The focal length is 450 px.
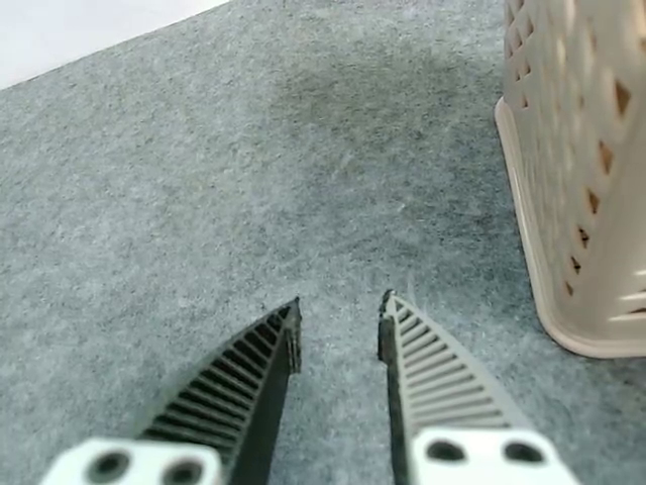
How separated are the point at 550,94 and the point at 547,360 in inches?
3.52

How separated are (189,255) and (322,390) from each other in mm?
105

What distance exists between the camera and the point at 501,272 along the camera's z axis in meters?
0.183

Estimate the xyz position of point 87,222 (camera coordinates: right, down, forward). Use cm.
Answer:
(-14.2, -1.2, 27.6)

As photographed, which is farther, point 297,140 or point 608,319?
point 297,140

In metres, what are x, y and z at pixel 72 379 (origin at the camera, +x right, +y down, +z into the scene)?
(-0.120, 0.065, 0.219)

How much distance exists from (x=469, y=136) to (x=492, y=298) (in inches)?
3.41

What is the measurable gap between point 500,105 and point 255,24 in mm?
208

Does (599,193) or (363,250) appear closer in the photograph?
(599,193)

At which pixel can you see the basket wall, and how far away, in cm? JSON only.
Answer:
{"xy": [580, 173], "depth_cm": 11.5}

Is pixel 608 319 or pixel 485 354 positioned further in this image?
pixel 485 354

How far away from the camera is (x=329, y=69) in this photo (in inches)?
11.30

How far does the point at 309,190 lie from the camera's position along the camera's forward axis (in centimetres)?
23.7

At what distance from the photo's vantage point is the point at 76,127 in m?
0.337

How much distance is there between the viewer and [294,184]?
0.796 feet

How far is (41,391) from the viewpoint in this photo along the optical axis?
220mm

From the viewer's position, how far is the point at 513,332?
169mm

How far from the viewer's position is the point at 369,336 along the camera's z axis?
0.608 feet
